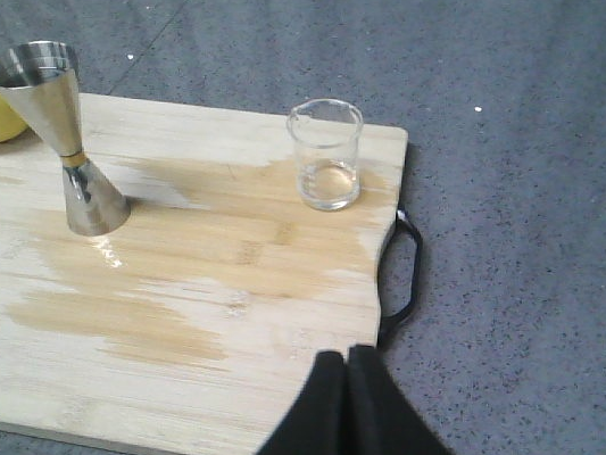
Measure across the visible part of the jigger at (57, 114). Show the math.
Actual size ~ 12.0 cm
Endpoints: (18, 46), (120, 224)
Apparent size = sqrt((120 - 18)**2 + (224 - 46)**2) = 205 px
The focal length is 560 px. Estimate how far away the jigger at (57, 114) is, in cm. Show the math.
Depth = focal length * actual size / apparent size = 560 * 12.0 / 205 = 32.8 cm
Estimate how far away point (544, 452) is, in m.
0.29
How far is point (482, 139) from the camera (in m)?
0.47
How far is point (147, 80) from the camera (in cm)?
51.9
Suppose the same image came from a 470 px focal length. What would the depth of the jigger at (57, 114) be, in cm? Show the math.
Depth = focal length * actual size / apparent size = 470 * 12.0 / 205 = 27.5 cm
